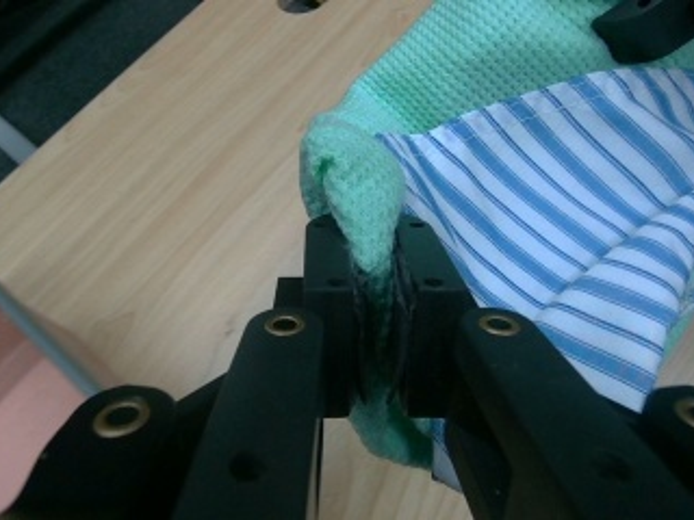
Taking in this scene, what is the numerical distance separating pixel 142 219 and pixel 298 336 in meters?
0.300

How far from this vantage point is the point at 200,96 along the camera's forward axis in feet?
1.253

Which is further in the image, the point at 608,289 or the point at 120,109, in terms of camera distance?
the point at 120,109

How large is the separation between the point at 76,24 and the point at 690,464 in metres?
1.985

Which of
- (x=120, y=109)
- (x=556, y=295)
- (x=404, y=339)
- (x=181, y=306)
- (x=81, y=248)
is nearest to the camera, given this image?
(x=404, y=339)

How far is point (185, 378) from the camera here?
10.97 inches

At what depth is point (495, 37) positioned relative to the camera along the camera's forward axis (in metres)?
0.118

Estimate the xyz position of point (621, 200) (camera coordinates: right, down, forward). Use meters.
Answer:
(0.065, -0.014, 0.114)

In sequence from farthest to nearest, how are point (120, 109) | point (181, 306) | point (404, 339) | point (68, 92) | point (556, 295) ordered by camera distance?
1. point (68, 92)
2. point (120, 109)
3. point (181, 306)
4. point (556, 295)
5. point (404, 339)

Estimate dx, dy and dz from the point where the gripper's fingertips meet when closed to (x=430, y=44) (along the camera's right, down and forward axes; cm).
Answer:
(1.6, -6.5, 1.2)

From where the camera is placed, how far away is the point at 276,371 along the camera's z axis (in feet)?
0.213

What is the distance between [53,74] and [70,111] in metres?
0.203

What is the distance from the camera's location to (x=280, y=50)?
39.2cm

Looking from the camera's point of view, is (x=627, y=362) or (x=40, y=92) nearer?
(x=627, y=362)

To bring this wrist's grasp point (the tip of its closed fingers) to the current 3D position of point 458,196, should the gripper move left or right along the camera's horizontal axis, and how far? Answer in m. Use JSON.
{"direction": "right", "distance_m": 0.023}

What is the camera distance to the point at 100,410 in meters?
0.060

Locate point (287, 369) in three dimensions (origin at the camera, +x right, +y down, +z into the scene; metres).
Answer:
(-0.008, 0.015, 0.065)

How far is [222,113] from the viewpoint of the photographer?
37.0cm

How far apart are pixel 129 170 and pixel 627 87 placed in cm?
34.0

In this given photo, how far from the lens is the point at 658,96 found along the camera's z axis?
120mm

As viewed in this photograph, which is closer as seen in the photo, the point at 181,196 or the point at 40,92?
the point at 181,196

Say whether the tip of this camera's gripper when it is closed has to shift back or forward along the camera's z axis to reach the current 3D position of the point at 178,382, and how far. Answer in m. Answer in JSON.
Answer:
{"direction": "forward", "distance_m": 0.164}

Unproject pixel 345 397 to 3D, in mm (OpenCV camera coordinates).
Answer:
(0, 26, 88)

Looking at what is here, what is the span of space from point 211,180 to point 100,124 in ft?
0.415

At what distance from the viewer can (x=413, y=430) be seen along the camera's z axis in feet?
0.336

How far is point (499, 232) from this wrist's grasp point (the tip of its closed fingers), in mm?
34

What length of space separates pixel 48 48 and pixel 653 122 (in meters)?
1.911
